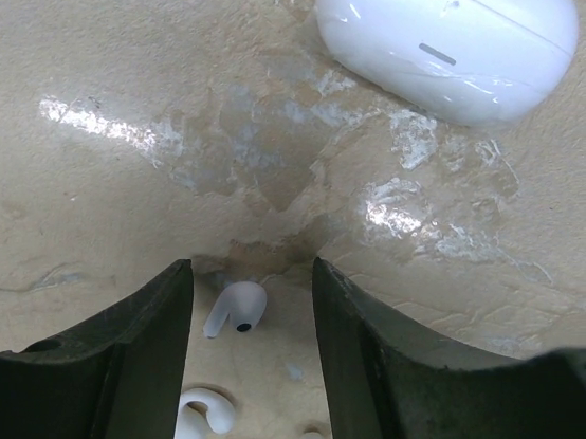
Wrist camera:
closer to TCP (the earbud seen at (241, 303)/the white charging case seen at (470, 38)) = earbud
